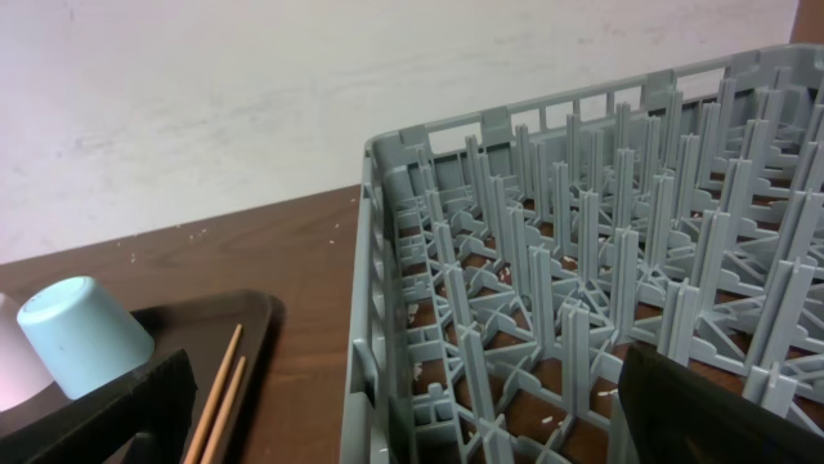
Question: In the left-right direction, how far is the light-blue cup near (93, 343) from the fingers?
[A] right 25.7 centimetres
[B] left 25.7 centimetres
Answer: [B] left 25.7 centimetres

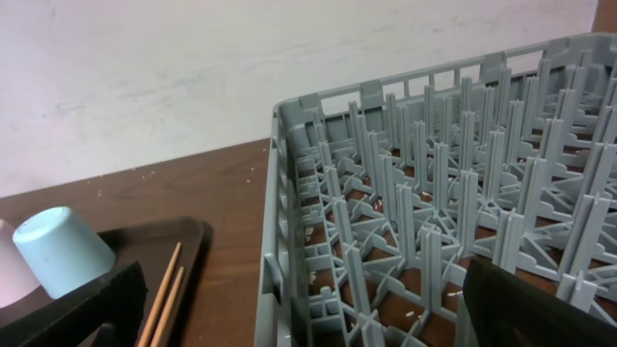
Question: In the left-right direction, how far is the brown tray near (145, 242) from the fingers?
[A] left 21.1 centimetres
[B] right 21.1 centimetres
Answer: [A] left 21.1 centimetres

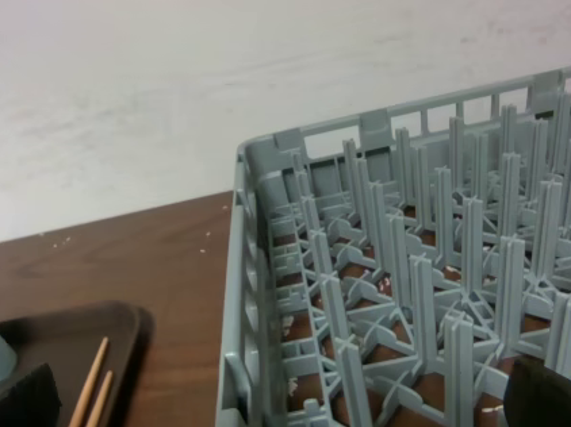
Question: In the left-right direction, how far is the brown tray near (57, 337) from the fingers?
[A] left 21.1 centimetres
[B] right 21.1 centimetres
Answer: [A] left 21.1 centimetres

